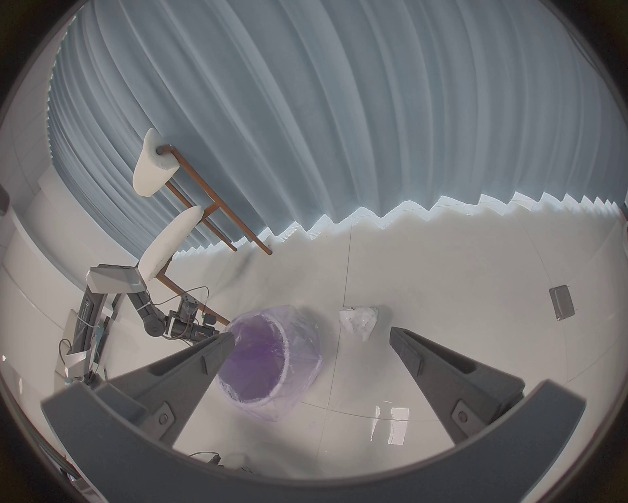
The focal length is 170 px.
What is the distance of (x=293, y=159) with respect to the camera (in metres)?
0.64

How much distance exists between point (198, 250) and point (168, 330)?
1.23 m

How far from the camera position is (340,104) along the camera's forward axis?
43.5cm

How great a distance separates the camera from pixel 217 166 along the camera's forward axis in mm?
716

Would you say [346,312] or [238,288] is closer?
[346,312]

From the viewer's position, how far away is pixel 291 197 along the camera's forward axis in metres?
0.72

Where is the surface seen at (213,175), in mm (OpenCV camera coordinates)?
(-505, -385, 731)

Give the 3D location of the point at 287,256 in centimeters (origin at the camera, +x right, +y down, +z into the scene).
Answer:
(-13.5, 2.4, 84.9)

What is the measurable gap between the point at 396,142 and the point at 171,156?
2.666 ft

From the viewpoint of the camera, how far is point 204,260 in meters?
1.20

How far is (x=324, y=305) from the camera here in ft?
1.98

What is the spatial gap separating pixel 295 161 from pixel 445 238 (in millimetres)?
671

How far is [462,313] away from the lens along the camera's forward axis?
37.9 centimetres

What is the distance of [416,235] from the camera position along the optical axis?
0.61 m

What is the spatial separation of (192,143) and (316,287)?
0.86m

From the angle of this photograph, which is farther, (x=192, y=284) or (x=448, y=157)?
(x=192, y=284)

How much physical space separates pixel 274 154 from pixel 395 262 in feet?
2.02

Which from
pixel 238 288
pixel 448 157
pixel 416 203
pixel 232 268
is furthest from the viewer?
pixel 232 268

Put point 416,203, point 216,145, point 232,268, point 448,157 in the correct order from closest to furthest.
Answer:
point 448,157 → point 216,145 → point 416,203 → point 232,268

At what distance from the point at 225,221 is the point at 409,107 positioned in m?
1.07

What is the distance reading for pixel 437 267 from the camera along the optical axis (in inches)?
19.66

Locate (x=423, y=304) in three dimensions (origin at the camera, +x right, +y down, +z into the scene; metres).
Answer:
(0.342, 0.164, 0.458)
